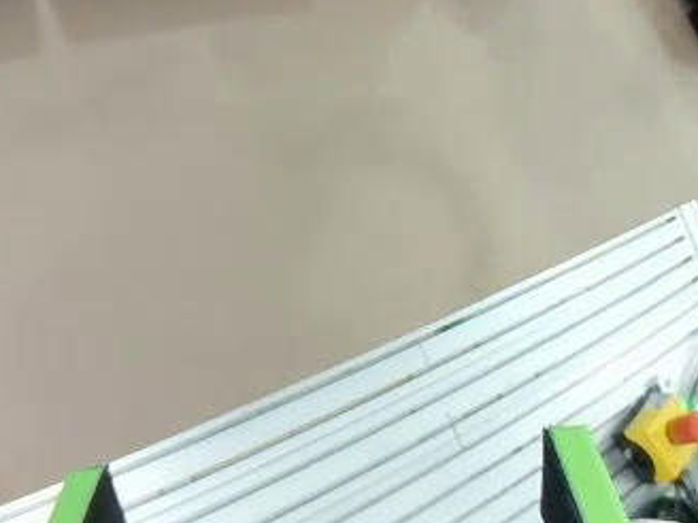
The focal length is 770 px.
### How far from the spot at [316, 230] is the spot at [130, 92] (m)? Digits only.
0.17

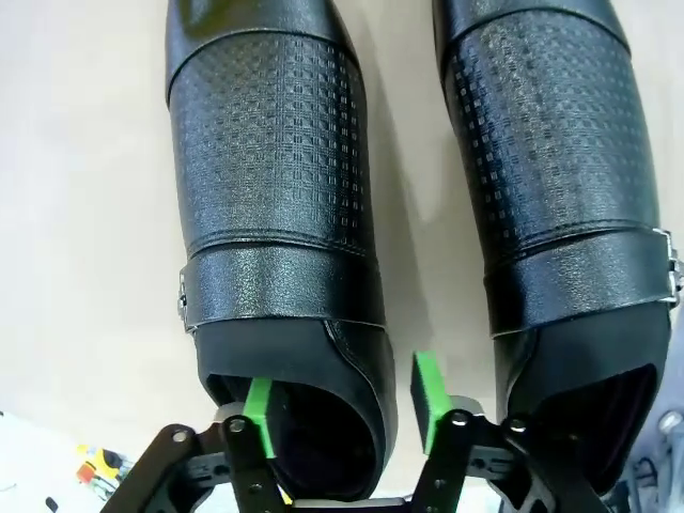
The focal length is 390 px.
### How far from the targeted shoe located at [273, 214] is the spot at [109, 376] (m)? Digits only.
0.28

